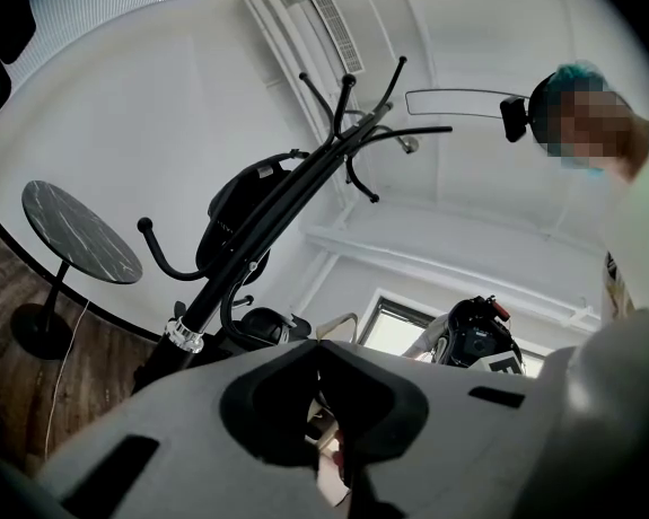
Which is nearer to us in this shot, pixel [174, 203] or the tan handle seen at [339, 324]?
The tan handle seen at [339, 324].

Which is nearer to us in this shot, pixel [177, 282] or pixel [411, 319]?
Pixel [177, 282].

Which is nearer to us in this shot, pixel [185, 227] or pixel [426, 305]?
Pixel [185, 227].

